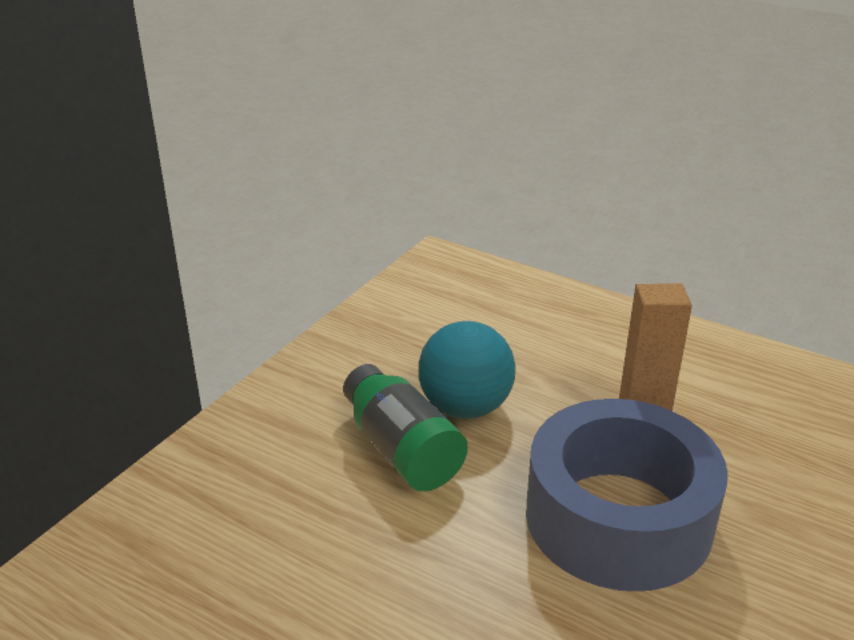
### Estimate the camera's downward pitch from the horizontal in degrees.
34 degrees

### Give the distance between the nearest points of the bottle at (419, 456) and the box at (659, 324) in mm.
107 millimetres

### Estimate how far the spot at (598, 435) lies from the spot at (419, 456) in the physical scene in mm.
112 millimetres

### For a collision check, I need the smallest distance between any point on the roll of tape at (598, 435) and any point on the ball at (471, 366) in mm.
49 millimetres

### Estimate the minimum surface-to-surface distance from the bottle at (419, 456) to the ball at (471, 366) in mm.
5 millimetres

